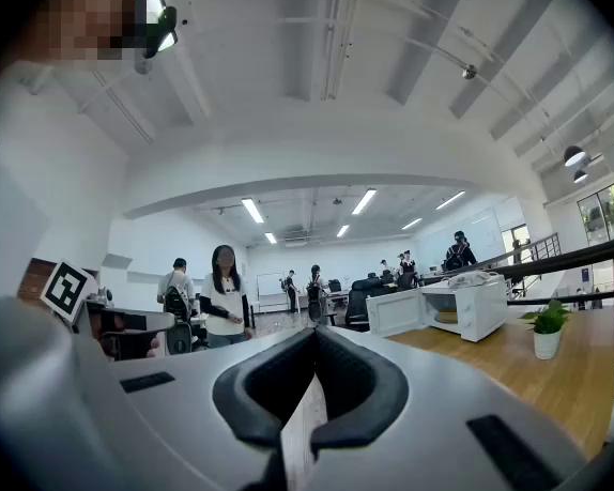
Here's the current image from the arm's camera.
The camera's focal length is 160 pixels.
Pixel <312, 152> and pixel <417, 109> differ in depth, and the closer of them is pixel <312, 152>.
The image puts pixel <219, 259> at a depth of 1.4 metres.
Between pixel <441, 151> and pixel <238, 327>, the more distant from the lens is pixel <441, 151>.
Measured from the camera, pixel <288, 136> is 1.6 metres away.
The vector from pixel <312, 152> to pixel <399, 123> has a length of 1.4 metres.
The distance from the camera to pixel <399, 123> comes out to 1.7 metres.
